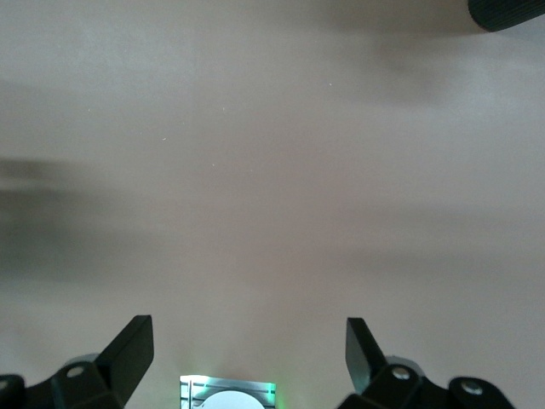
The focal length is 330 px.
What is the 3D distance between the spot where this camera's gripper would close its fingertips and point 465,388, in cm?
9.6

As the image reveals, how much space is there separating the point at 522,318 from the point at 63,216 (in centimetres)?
86.8

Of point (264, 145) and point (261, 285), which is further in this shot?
point (261, 285)

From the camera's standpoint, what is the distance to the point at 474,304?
0.607 meters

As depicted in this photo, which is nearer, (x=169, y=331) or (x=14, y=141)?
(x=14, y=141)

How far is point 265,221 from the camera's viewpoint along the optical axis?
0.580m

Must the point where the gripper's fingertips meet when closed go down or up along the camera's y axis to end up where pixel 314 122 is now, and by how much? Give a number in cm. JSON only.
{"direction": "up", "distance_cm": 19.5}

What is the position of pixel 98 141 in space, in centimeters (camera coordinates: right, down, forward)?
(-29.8, -11.0, 55.4)

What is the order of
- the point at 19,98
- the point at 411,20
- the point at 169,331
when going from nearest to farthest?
the point at 411,20 < the point at 19,98 < the point at 169,331

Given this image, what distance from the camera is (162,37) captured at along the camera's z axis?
1.667ft

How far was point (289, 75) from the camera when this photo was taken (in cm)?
51.6

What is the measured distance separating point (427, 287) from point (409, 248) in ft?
0.286

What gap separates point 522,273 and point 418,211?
9.00 inches

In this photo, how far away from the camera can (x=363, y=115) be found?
0.528 m

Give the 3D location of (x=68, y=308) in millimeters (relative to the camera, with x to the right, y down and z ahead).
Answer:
(-406, 203, 643)

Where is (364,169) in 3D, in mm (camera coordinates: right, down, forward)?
(149, -60, 550)

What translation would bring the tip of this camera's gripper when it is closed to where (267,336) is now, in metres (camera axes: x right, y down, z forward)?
(-0.003, 0.195, 0.478)

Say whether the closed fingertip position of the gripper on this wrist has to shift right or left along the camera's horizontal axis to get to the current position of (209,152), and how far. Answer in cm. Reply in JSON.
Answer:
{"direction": "left", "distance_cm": 9.8}

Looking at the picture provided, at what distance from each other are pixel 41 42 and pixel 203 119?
10.98 inches

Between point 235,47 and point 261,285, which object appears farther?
point 261,285

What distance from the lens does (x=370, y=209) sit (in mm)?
568

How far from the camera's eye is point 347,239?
58.3 centimetres

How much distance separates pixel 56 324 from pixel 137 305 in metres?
0.177

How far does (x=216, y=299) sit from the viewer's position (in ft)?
2.049

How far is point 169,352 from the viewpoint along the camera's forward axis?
2.169ft

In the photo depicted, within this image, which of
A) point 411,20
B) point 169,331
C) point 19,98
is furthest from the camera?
point 169,331

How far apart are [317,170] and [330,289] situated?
0.732ft
